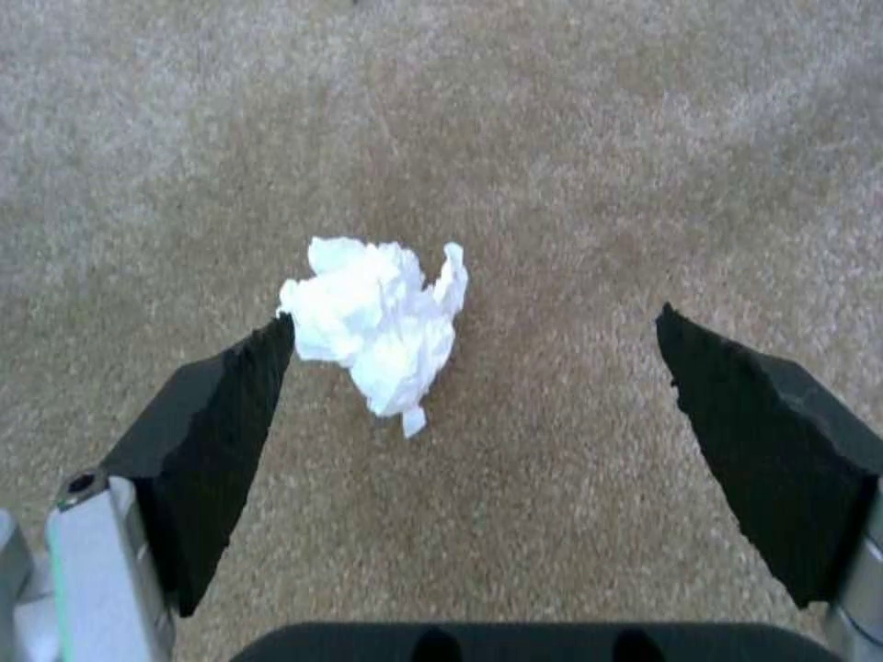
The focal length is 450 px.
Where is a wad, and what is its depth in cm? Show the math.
Location: (377, 323)
Edge pixels: (280, 288), (452, 348)
Size in pixels = √((452 - 280)² + (348 - 288)²) = 182 px
Physical size ≈ 6.6 cm
Depth = focal length · physical size / size in pixels = 450 · 6.6 / 182 = 16.3 cm
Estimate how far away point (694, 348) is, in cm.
10.6
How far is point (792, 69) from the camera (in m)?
0.258
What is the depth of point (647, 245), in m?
0.219
